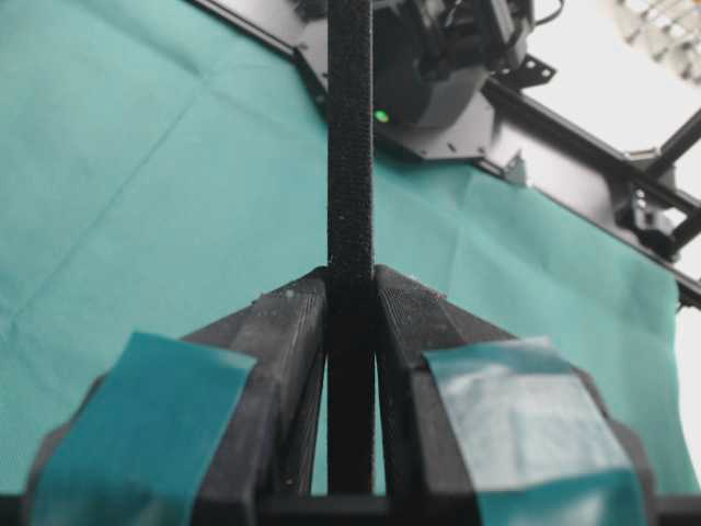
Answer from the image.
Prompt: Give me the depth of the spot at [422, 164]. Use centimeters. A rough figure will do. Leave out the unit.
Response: 62

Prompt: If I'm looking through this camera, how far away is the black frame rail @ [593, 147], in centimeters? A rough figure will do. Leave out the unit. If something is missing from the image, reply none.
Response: 77

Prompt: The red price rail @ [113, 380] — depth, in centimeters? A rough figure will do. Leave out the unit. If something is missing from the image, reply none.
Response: none

